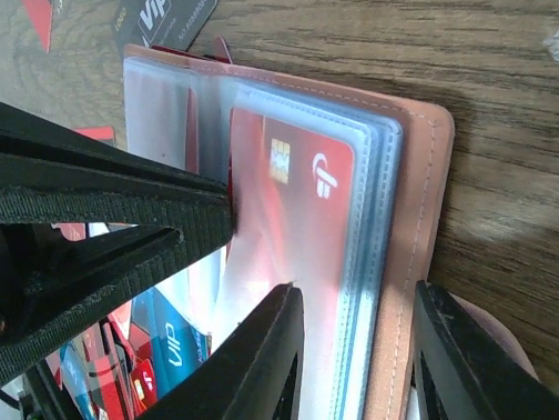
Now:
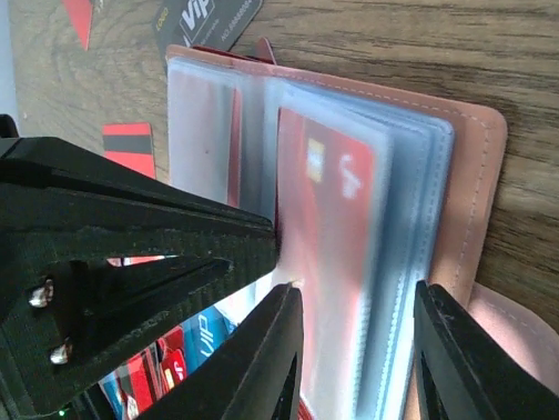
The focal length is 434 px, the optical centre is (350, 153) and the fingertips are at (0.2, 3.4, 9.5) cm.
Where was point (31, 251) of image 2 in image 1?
out of view
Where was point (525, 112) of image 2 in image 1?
[474, 108]
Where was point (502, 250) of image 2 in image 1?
[456, 249]
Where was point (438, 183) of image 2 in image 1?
[387, 185]
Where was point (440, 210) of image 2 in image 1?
[391, 211]
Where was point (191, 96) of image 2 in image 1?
[146, 97]
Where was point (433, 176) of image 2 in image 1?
[383, 175]
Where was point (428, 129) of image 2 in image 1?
[377, 128]
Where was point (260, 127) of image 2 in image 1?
[217, 128]
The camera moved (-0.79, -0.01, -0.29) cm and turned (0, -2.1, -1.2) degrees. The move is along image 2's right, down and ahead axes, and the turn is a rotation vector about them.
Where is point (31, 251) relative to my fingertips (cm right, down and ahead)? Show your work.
Match in image 1: out of view, so can't triangulate
Depth ~ 10.1 cm
Right of the camera = (x - centre x) * depth / focal length = (31 - 350) * 10.1 / 434 = -7.4 cm
Down from the camera = (y - centre y) * depth / focal length = (251 - 153) * 10.1 / 434 = 2.3 cm
From the fingertips = (right, down, depth) - fingertips = (-7.4, 2.3, 10.1) - (0.2, 3.4, 9.5) = (-7.6, -1.1, 0.6) cm
Between the fingers? no
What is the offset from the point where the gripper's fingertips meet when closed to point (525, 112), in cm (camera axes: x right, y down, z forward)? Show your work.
Match in image 1: (474, 108)
Lens distortion: small
Corrected for the turn = (474, 108) rotated by (0, 2.1, 1.2) degrees = (492, 110)
Shift in x = 492 - 525 = -33 px
Pixels from centre = 492 - 350 = 142 px
Depth = (focal length * move right - pixels from centre * move ahead) / shift = (434 * (-0.79) - 142 * (-0.29)) / (-33) = (-342.86 - (-41.18)) / (-33) = -301.68 / (-33) = 9.1 cm
Right of the camera = (x - centre x) * depth / focal length = (525 - 350) * 9.1 / 434 = 3.7 cm
Down from the camera = (y - centre y) * depth / focal length = (112 - 153) * 9.1 / 434 = -0.9 cm
From the fingertips = (right, down, depth) - fingertips = (3.7, -0.9, 9.1) - (0.2, 3.4, 9.5) = (3.5, -4.3, -0.4) cm
Between the fingers? no
